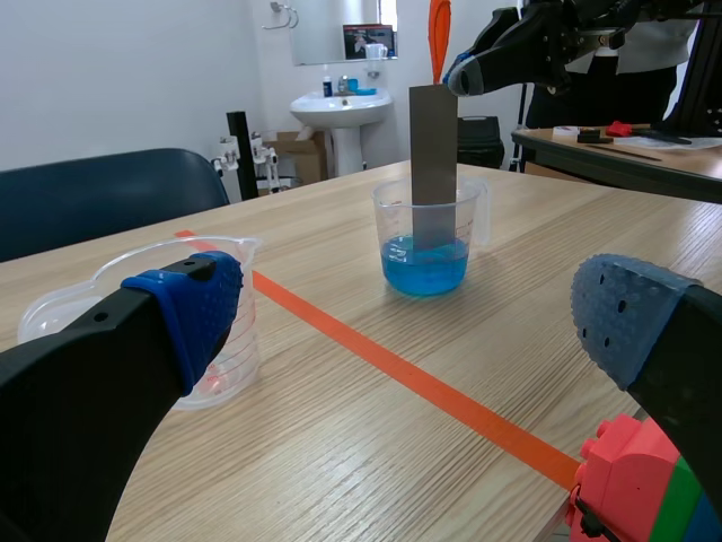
Q: Range to pixel (639, 483), in cm? Digits only.
A: 17.1
Q: Range to pixel (309, 27), in cm? Digits only.
A: 247.5
Q: Range to pixel (582, 133), in cm? Digits only.
A: 95.7
Q: Range to pixel (327, 417), in cm? Digits only.
A: 26.0
Q: Range to pixel (309, 40), in cm? Digits only.
A: 249.5
Q: Range to pixel (436, 404), in cm? Digits only.
A: 26.4
Q: How far away does pixel (386, 351) sit from the point where this was shot, in cm? Digits only.
A: 31.6
Q: Between pixel (327, 417) and pixel (309, 40), how far is it, in cm? Digits only.
A: 267.2
